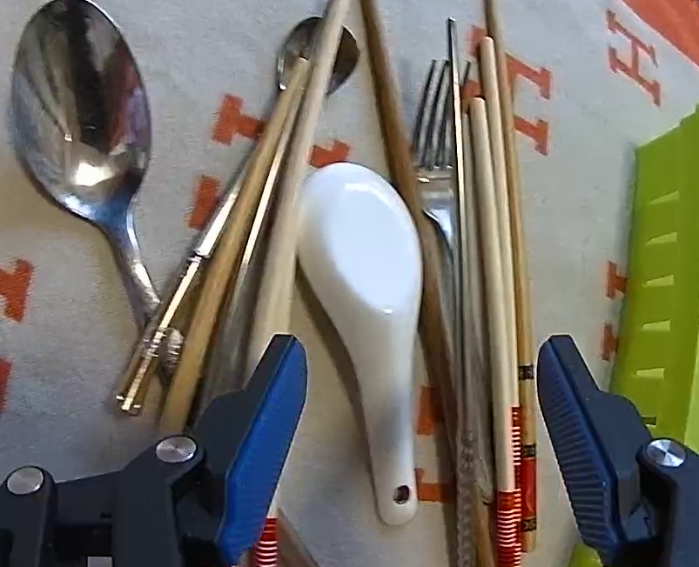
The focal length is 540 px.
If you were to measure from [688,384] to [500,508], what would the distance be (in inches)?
3.38

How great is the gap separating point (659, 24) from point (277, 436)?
1.078 ft

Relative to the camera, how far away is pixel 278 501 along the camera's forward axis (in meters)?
0.16

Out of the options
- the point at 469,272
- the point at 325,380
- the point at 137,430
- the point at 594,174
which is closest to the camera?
the point at 137,430

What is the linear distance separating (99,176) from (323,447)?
104 mm

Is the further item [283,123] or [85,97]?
[283,123]

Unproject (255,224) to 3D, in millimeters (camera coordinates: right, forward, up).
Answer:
(-27, 151, 16)

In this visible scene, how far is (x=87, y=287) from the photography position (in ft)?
0.47

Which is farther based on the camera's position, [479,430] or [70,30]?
[479,430]

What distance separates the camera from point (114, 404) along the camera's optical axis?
0.14m

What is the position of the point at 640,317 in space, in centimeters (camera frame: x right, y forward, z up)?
(12.7, 21.1, -1.8)

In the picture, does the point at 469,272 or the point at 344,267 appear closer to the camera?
the point at 344,267

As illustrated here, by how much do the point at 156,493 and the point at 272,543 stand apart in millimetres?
80

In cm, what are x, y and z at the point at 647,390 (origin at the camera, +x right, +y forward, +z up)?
(12.1, 19.4, -4.8)

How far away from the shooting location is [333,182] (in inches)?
6.54

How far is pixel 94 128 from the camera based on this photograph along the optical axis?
0.13 meters

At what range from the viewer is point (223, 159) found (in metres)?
0.16

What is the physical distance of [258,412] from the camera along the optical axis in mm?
96

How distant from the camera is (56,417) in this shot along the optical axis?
0.14m

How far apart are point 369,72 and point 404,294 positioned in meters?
0.08

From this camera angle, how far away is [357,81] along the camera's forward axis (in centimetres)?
18.2

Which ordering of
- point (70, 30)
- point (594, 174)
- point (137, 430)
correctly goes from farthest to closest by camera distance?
point (594, 174)
point (137, 430)
point (70, 30)

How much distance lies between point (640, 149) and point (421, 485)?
19.6cm
